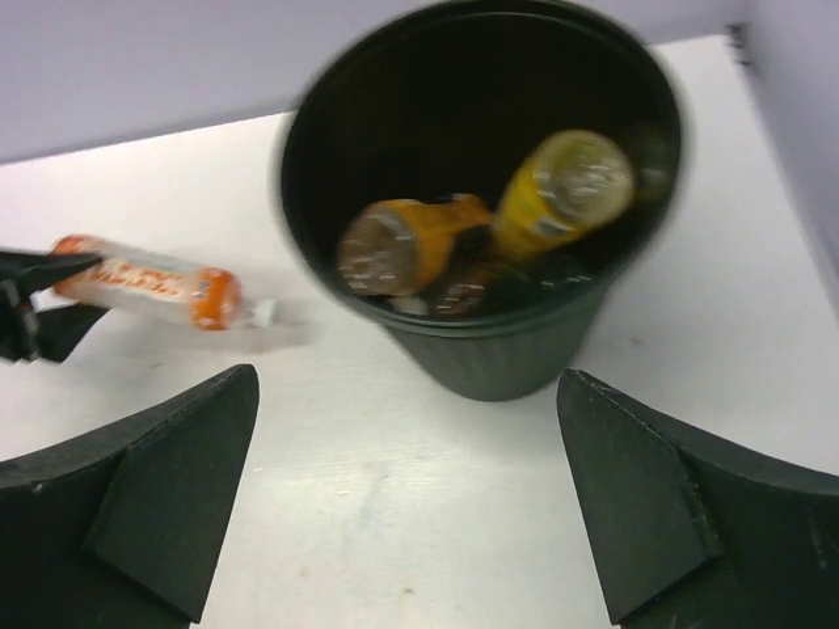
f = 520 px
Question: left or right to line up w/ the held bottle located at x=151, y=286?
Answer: left

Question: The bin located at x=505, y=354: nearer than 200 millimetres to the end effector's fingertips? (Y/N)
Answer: Y

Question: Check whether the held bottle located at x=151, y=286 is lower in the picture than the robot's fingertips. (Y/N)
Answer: N

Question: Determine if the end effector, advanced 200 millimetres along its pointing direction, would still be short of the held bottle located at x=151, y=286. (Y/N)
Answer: Y

